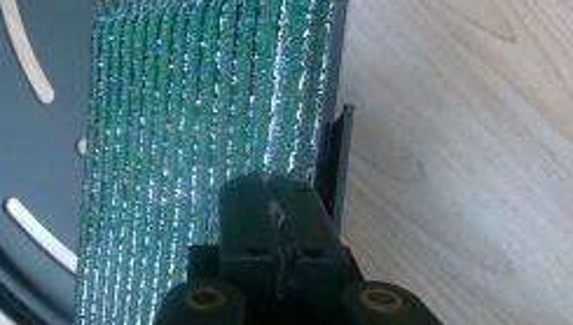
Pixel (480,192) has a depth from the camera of 21.0 centimetres.
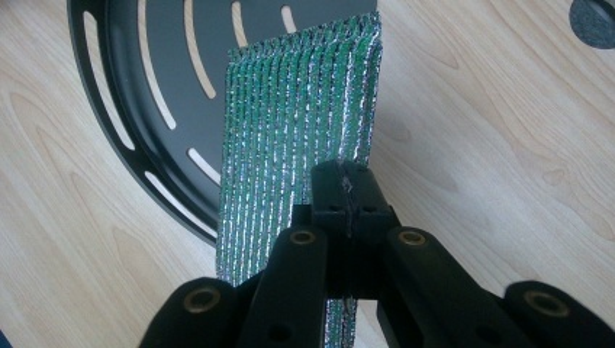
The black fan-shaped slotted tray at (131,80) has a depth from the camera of 25.3 centimetres.
